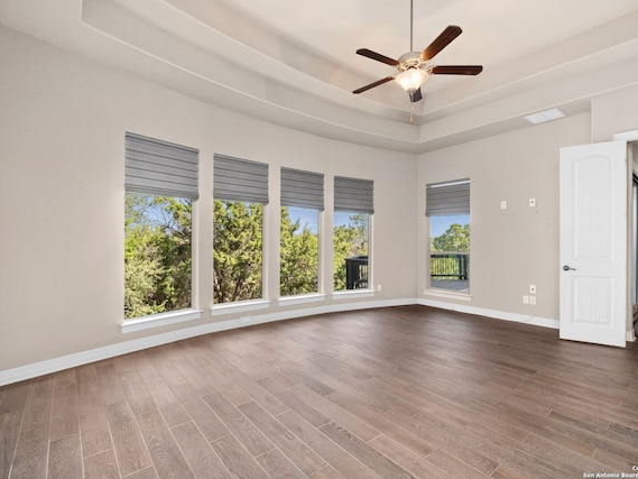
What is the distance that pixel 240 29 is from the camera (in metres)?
3.38

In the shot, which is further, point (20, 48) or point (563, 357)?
point (563, 357)

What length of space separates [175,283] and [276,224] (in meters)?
1.60

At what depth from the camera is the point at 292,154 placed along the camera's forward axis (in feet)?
16.5

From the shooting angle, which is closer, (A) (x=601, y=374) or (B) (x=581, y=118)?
(A) (x=601, y=374)

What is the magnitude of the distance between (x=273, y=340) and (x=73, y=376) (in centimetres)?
193

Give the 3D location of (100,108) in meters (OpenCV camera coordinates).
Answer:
(-2.21, -1.33, 3.29)

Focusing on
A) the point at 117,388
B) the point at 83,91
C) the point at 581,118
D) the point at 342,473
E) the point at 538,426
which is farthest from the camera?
the point at 581,118

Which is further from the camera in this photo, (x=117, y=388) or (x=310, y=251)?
(x=310, y=251)

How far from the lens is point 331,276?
5452 mm

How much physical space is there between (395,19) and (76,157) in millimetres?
3503

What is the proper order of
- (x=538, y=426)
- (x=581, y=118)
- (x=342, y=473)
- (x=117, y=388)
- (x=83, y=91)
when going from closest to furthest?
(x=342, y=473) → (x=538, y=426) → (x=117, y=388) → (x=83, y=91) → (x=581, y=118)

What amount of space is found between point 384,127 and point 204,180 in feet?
9.87

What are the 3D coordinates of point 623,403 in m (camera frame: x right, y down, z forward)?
(2.28, 1.22, 2.41)

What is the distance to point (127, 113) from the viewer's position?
3.49 m

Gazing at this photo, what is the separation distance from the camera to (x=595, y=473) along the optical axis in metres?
1.69

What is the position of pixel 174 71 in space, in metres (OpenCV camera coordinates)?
(-1.52, -1.77, 3.42)

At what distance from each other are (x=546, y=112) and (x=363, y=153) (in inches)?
107

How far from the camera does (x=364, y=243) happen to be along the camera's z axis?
5.98 m

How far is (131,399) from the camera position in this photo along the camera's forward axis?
2483 millimetres

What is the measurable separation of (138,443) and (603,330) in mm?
4804

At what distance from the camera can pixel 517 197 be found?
4.99m

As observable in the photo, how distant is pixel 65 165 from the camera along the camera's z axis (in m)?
3.07
